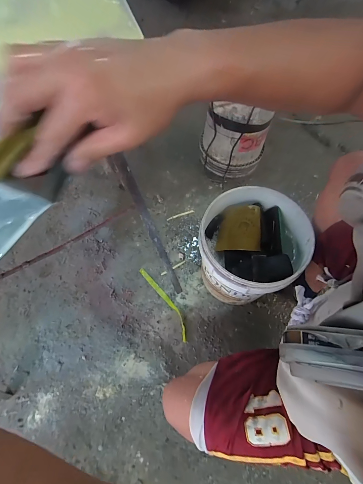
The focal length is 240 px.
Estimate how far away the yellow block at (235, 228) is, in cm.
75.0
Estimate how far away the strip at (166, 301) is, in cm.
90.8
